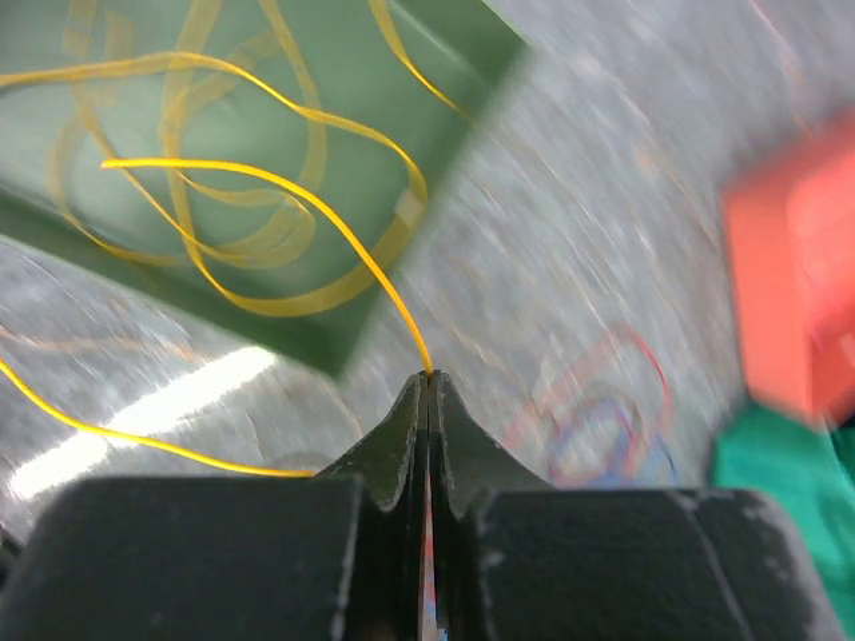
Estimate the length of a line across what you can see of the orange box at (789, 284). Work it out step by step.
True span: about 21.6 cm
Opposite edges: (789, 147), (789, 413)
Span in the image = 413 - 147 = 266 px
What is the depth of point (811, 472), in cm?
42.0
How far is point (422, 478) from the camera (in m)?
0.086
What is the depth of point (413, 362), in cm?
33.2
